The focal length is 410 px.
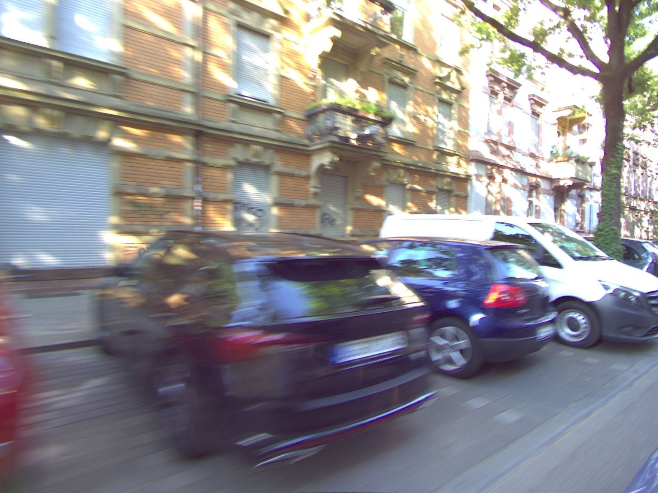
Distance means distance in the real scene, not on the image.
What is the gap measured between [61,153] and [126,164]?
3.78 feet

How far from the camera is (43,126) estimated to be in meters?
7.98

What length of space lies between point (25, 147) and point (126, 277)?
581 cm

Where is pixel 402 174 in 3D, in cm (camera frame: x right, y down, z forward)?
(264, -249, 1449)

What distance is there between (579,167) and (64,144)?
2306 centimetres

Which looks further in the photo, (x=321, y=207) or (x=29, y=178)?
(x=321, y=207)

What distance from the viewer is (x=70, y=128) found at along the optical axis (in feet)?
27.0

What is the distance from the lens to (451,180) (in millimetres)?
16300

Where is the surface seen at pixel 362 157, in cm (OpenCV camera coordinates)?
(106, -269, 1268)

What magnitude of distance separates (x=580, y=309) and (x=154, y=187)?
334 inches

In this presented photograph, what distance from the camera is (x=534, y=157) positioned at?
2072 centimetres

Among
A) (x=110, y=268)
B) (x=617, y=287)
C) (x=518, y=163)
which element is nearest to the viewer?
(x=110, y=268)

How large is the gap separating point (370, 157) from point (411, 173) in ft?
9.60

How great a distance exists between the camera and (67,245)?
8442 millimetres

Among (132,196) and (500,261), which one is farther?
(132,196)

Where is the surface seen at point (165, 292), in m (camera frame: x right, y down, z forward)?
(-1.22, 0.33, 3.10)

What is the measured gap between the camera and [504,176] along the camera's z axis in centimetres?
1895

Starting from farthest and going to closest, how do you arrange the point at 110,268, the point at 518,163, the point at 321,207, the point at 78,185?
the point at 518,163 → the point at 321,207 → the point at 78,185 → the point at 110,268

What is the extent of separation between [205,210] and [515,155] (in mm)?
15446

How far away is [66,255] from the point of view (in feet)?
27.9

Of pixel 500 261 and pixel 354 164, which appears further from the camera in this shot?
pixel 354 164

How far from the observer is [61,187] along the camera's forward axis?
27.3 ft

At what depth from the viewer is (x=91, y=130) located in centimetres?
847
